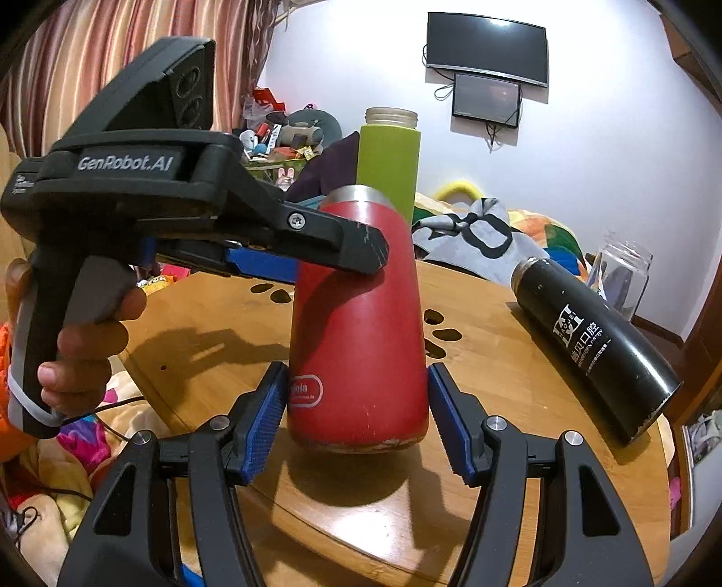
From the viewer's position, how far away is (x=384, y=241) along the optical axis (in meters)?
0.108

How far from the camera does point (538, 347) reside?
0.693 ft

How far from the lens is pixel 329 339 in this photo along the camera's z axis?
10.1cm

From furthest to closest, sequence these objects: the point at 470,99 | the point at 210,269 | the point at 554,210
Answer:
the point at 554,210
the point at 470,99
the point at 210,269

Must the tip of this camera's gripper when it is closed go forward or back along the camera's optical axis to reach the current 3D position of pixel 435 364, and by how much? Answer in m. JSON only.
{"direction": "back", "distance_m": 0.022}

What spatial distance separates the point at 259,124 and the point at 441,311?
7.095 ft

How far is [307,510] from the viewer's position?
9.8 centimetres

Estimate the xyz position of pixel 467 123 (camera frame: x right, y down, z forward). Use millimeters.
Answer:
(688, -1074, 1347)

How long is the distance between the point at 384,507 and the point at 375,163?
0.270m

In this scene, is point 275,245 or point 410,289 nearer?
point 275,245

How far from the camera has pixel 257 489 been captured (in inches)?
4.07

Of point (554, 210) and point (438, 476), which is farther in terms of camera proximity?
point (554, 210)

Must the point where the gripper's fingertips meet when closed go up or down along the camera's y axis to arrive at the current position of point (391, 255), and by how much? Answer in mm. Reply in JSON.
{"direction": "up", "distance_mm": 55}

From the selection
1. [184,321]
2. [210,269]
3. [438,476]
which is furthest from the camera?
[184,321]

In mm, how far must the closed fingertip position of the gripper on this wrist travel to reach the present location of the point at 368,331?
38

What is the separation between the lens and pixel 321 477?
0.373ft

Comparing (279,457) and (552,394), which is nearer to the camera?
(279,457)

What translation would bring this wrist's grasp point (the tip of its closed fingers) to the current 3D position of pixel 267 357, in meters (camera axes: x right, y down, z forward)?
(-0.061, 0.004, 0.056)

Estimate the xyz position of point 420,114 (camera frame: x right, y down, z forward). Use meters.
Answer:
(0.419, -1.178, 1.457)

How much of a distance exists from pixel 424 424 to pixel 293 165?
1.768 meters

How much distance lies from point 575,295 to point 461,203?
1638mm

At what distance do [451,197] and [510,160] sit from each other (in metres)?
0.472

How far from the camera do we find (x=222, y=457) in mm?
63

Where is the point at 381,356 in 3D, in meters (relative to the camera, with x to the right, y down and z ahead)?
(0.010, 0.020, 0.097)

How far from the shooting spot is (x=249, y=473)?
63 mm

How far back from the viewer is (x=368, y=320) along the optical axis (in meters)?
0.102

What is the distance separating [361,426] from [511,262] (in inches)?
19.70
